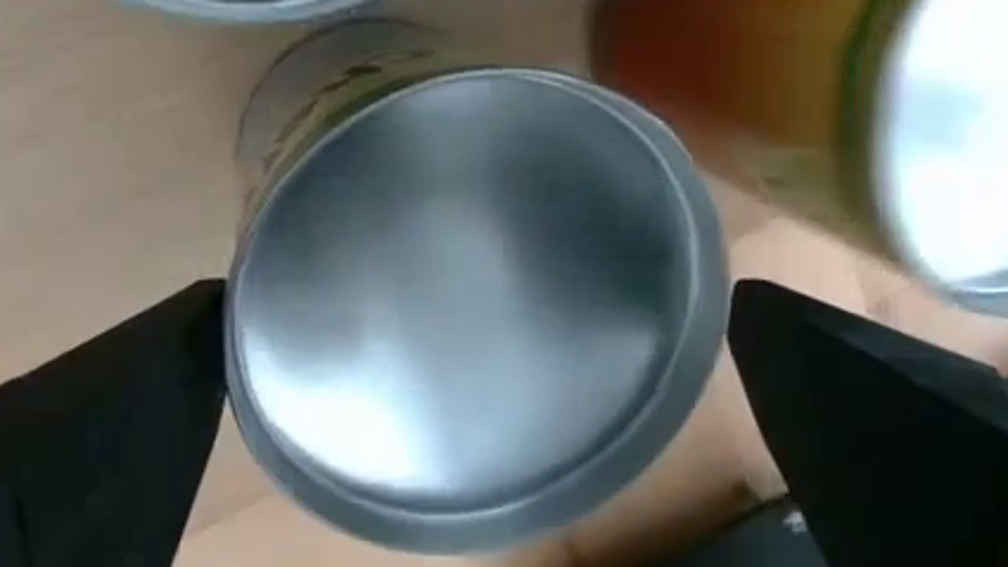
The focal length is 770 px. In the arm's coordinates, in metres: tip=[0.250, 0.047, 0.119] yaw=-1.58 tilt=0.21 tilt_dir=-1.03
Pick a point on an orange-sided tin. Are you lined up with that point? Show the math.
Orange-sided tin: at (997, 79)
Going straight down, the gripper lands at: (402, 163)
Offset right in the image: about 0.071 m
Offset up in the image: about 0.032 m
Image right, in the arm's axes = (cos(yaw), sin(yaw)) = (cos(-1.58), sin(-1.58)) = (-0.009, -1.000)
Image up, in the arm's axes = (-sin(yaw), cos(yaw)) = (1.000, -0.009)
Move = offset right * image right + offset up * image up = 0.071 * (-0.009, -1.000) + 0.032 * (1.000, -0.009) = (0.031, -0.071) m
Target = tip + move = (0.250, 0.047) + (0.031, -0.071) = (0.281, -0.024) m
Distance to move = sqrt(0.031^2 + (-0.071)^2) = 0.077 m
Lined up (within 0.02 m)? 0.077 >= 0.02, so no
